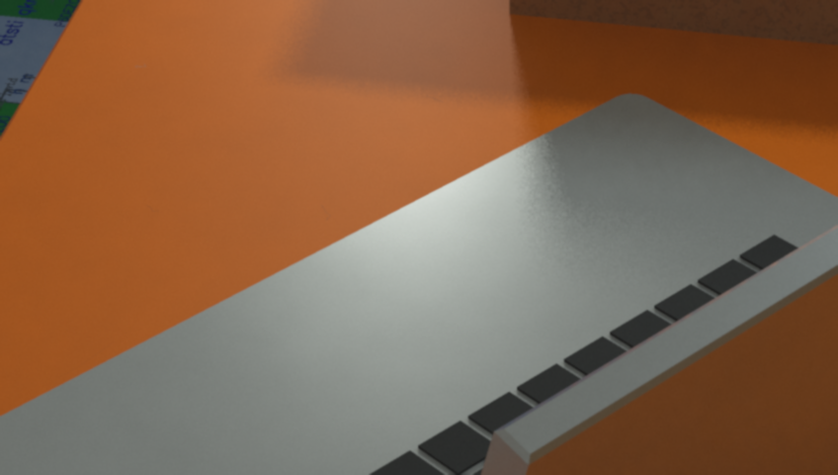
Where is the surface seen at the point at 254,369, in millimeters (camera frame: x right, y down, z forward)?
(-47, 38, 721)

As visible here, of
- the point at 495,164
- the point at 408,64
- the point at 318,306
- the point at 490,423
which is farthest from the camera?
the point at 408,64

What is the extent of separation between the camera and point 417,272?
760 millimetres

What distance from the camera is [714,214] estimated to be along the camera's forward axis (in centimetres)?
78.5

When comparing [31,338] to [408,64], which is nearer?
[31,338]

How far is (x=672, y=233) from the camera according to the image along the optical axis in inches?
30.59

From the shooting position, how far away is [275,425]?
701 mm

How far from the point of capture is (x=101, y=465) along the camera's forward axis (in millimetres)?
686

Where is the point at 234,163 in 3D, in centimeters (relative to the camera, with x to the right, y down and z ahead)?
(-6.1, -2.4, 83.1)

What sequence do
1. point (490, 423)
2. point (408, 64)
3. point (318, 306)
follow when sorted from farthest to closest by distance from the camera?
point (408, 64), point (318, 306), point (490, 423)

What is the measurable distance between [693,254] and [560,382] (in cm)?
7.7

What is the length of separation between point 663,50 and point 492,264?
0.527 feet

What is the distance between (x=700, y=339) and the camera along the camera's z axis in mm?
412

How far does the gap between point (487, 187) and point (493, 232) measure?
25 millimetres

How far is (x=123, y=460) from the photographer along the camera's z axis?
68.8 centimetres

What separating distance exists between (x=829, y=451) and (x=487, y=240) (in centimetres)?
28.9

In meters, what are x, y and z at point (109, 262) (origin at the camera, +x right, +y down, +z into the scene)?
(-0.097, 0.008, 0.785)

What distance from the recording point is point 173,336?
2.408 feet

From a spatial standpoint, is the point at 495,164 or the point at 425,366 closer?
the point at 425,366

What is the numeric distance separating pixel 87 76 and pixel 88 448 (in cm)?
21.9

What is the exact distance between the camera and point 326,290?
0.753 meters

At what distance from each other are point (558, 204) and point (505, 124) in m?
0.069
